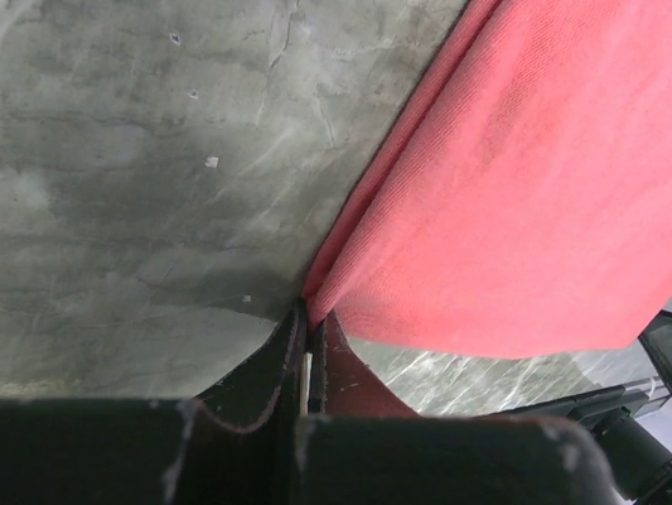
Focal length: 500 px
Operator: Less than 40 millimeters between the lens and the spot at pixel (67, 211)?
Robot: no
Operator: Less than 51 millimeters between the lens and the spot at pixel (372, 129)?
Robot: no
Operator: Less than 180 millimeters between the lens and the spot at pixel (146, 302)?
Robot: yes
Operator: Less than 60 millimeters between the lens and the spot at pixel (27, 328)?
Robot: no
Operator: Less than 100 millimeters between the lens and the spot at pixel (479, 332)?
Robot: no
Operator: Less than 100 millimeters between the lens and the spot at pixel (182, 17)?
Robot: yes
